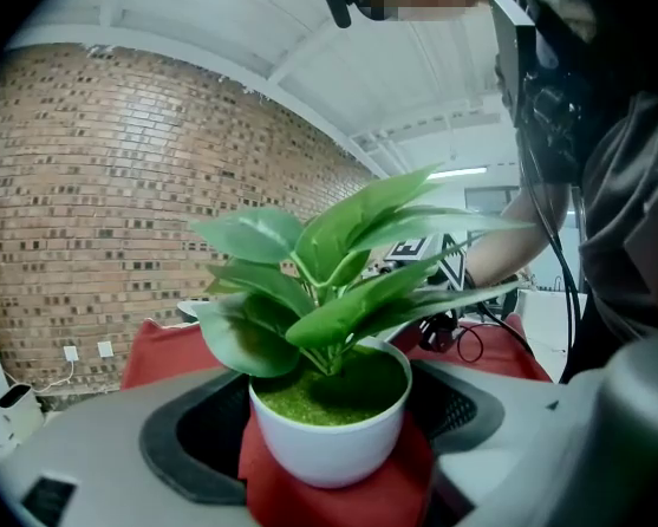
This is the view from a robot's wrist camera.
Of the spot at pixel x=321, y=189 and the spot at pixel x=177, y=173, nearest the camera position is the spot at pixel x=177, y=173.
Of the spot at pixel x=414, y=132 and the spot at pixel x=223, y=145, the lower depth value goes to the spot at pixel x=223, y=145.
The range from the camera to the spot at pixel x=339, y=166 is 7.7 ft.
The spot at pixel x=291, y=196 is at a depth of 5.7 ft.
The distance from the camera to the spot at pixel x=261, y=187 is 4.9 ft.
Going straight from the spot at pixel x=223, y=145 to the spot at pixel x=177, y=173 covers 1.5 ft.
